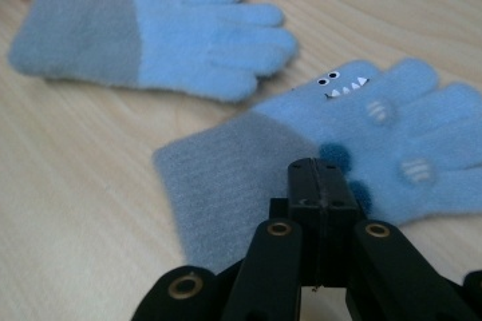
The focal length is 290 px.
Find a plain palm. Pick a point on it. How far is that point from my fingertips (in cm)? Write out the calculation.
Where the fingertips would meet: at (305, 177), depth ≈ 11.2 cm
Plain palm: at (165, 40), depth ≈ 14.1 cm
Ahead = object depth − fingertip depth = 14.1 − 11.2 = 2.9 cm
Right of the fingertips ≈ -6.6 cm
Down from the fingertips ≈ -6.5 cm
Distance = √(ahead² + right² + down²) = √(2.9² + (-6.6)² + (-6.5)²) = 9.7 cm
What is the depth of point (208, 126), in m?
0.134
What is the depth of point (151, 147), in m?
0.131
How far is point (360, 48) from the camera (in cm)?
14.8
